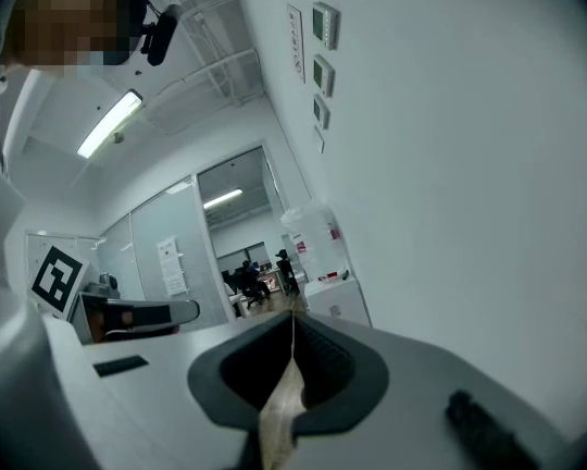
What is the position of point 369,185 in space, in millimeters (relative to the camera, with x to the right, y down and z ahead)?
(188, -122, 376)

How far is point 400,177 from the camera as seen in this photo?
251mm

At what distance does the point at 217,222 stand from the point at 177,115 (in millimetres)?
2599

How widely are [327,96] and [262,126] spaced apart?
1.757 meters

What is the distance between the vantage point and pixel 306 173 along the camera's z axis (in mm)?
1230

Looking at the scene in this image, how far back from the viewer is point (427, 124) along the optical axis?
14.8cm

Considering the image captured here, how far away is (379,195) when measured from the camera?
13.49 inches

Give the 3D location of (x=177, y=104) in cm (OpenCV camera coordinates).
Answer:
(-167.6, -187.3, 168.9)

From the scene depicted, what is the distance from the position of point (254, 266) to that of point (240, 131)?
3107mm

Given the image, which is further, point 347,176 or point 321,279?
point 321,279

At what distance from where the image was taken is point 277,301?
12.725 ft

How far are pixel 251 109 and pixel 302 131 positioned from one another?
5.251ft

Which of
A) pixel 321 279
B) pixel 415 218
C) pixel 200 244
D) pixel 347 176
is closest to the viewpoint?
pixel 415 218

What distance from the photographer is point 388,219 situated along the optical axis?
1.123 ft

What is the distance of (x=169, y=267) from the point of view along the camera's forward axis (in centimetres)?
169.5

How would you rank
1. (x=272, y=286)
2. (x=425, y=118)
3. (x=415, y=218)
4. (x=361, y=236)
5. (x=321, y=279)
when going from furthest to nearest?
(x=272, y=286)
(x=321, y=279)
(x=361, y=236)
(x=415, y=218)
(x=425, y=118)

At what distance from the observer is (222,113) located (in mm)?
1852

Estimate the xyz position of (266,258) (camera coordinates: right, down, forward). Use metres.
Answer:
(-0.662, 0.584, 4.024)

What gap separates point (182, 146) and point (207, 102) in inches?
29.85

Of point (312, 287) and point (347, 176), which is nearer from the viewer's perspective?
point (347, 176)

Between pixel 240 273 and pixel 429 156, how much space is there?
424.9 centimetres

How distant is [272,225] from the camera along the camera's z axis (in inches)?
154.48
